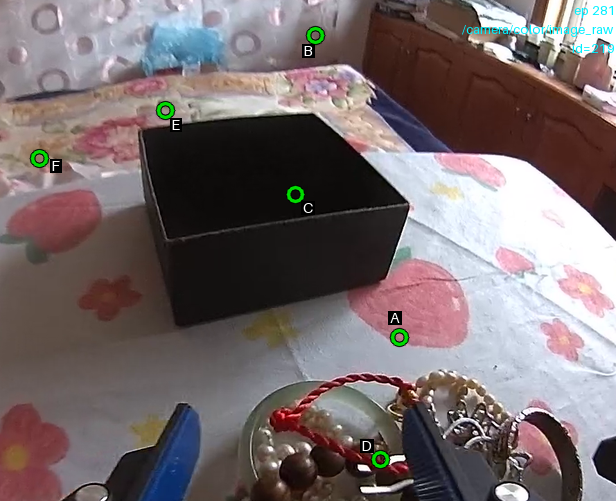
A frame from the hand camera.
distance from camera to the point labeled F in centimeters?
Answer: ~88 cm.
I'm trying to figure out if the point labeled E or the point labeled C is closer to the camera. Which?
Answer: The point labeled C.
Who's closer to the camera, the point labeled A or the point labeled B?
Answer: The point labeled A.
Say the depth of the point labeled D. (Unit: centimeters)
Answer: ~14 cm.
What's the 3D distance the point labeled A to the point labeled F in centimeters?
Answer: ~100 cm.
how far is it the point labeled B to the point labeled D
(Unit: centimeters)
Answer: ~222 cm.
